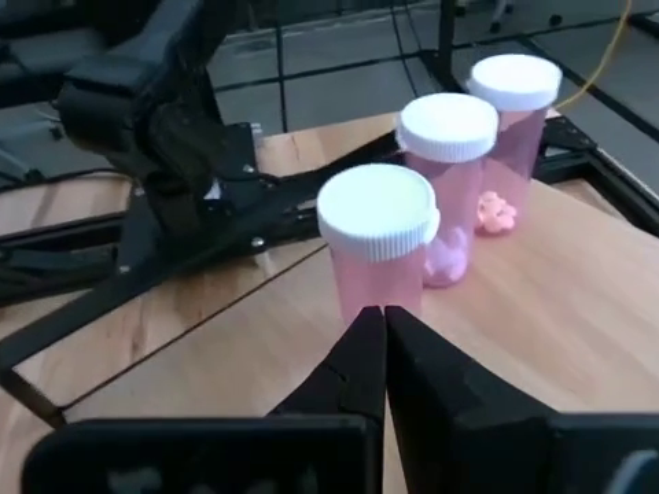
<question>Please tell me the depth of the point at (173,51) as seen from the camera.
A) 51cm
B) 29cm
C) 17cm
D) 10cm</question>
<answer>B</answer>
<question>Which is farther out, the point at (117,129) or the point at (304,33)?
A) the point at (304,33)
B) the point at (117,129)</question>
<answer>A</answer>
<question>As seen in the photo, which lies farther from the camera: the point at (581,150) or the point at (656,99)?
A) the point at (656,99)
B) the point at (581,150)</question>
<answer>A</answer>
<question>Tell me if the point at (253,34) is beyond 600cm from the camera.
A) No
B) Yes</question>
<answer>A</answer>
